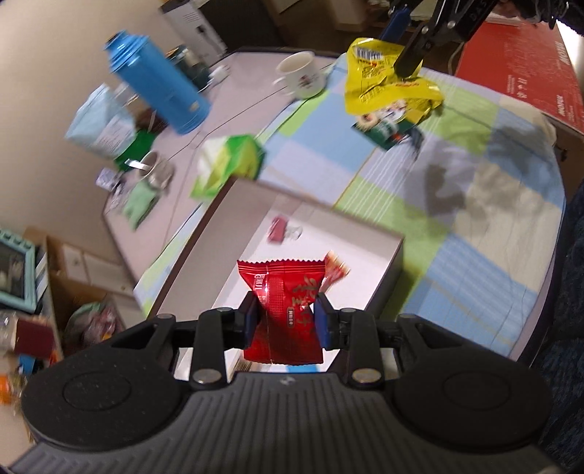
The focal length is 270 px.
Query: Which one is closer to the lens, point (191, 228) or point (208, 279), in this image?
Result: Pretty sure it's point (208, 279).
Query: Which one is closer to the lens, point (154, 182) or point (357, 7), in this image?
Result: Pretty sure it's point (154, 182).
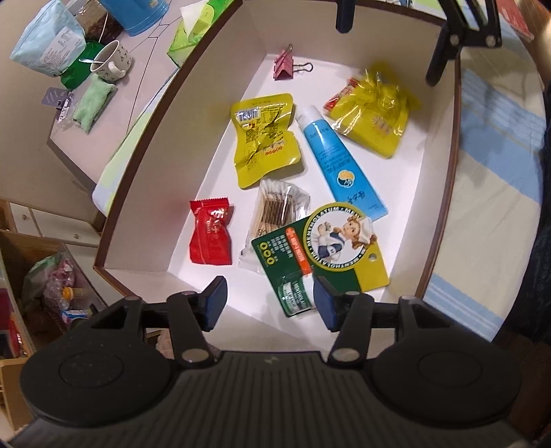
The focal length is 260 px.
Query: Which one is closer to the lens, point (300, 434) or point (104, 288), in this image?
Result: Pretty sure it's point (300, 434).
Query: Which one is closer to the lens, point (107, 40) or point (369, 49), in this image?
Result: Pretty sure it's point (369, 49).
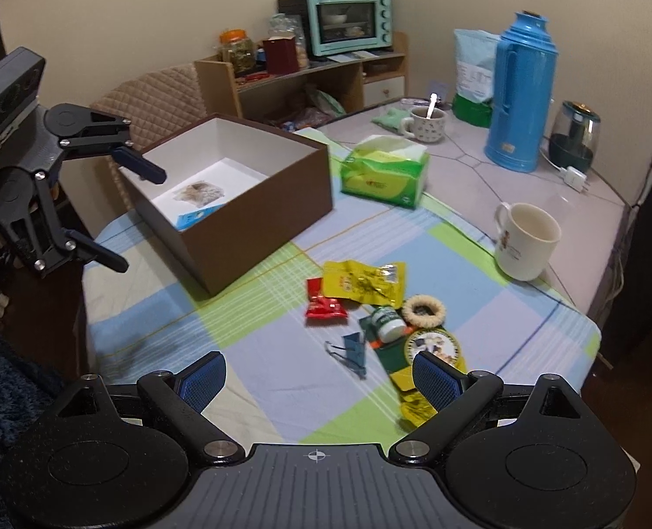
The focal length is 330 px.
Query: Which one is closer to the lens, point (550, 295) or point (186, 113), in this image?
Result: Pretty sure it's point (550, 295).
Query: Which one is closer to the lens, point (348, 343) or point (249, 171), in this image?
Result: Pretty sure it's point (348, 343).
